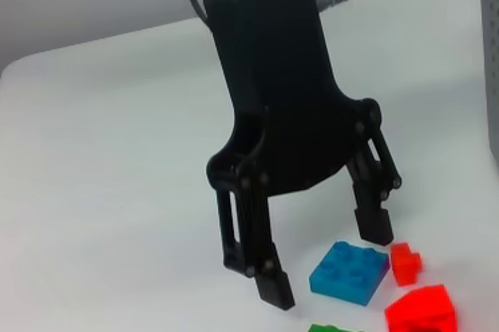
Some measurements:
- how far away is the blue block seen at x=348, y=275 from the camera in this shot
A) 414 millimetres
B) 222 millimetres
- A
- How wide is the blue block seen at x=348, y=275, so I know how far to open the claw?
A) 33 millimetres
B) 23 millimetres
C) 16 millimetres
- A
